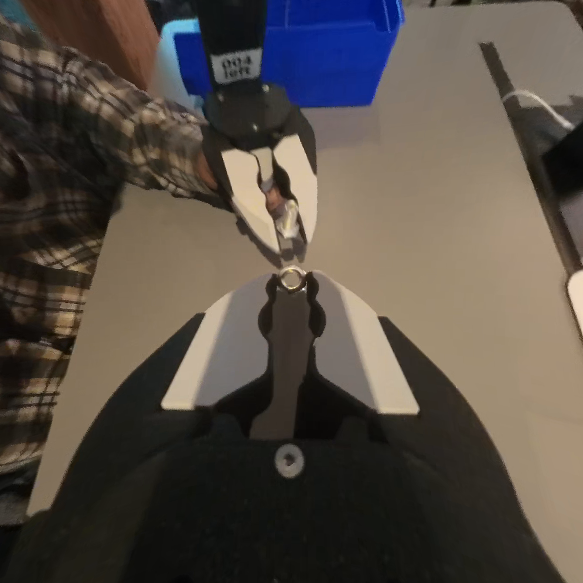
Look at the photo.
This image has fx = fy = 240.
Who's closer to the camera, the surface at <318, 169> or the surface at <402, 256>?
the surface at <402, 256>

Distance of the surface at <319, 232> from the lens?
32.0 centimetres

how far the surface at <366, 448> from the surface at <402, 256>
29.1 centimetres

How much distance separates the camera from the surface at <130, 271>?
31.2 centimetres

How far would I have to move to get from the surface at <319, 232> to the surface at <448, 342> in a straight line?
19.8 centimetres

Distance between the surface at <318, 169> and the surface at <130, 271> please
28.9 centimetres

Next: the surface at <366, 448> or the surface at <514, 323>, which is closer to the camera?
the surface at <366, 448>

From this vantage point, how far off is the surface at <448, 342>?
26.9 centimetres

